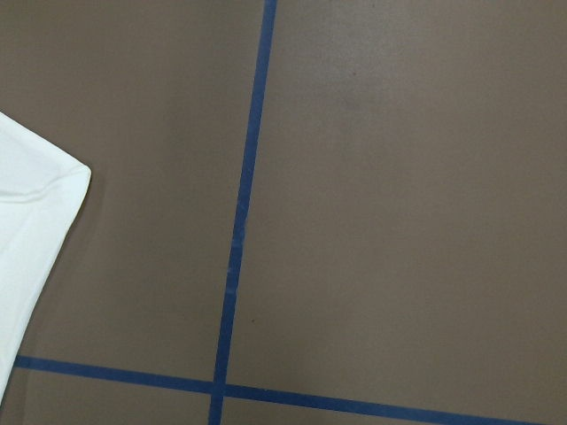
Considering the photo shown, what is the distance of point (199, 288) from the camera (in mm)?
331

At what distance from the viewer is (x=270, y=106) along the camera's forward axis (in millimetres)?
335

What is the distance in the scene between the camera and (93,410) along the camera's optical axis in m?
0.33

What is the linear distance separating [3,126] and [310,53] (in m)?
0.26

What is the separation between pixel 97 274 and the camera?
33.4 cm

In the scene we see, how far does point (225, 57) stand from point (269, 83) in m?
0.04

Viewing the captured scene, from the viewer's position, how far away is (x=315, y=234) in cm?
33.0

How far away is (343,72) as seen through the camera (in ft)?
1.10

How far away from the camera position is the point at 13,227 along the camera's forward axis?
0.34 metres

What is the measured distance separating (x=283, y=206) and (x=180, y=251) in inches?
3.60

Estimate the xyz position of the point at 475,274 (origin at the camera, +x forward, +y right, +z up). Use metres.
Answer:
(0.325, 0.151, -0.051)

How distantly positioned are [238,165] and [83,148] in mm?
130

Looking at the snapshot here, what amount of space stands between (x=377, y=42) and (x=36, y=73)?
0.28 metres

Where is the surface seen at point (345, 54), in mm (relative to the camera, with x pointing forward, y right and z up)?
(335, 49, 128)

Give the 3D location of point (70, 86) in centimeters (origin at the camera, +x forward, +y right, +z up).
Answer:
(34.1, -17.9, 10.4)

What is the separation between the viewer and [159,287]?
0.33m

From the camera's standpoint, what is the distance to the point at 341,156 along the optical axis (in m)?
0.33

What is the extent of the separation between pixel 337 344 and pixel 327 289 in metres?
0.04
